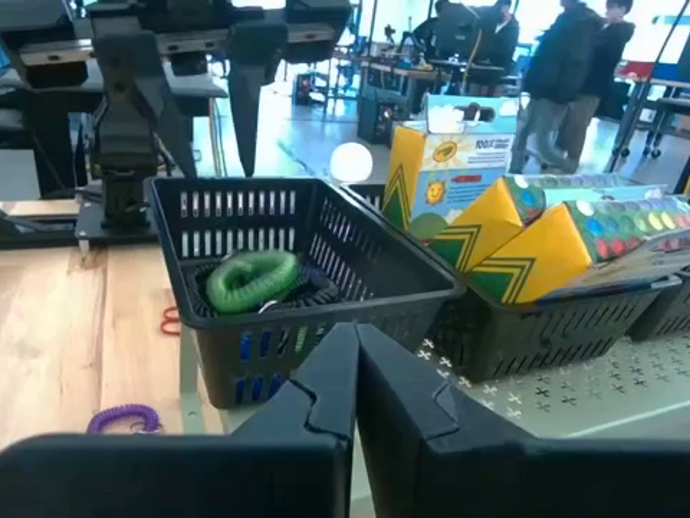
[request] From the camera, how far is pixel (439, 137)?
[reply] 0.279 meters.
[request] What depth would a depth sensor at the camera report for pixel (0, 310)?
[reply] 0.462 meters.
[request] the depth at pixel (79, 288)?
[reply] 0.517 meters.
[request] What distance separates pixel (168, 390) from the camera?
[reply] 0.397 meters.
[request] In terms of depth, which comes first from the camera: pixel (479, 210) or pixel (3, 179)?
[reply] Pixel (479, 210).
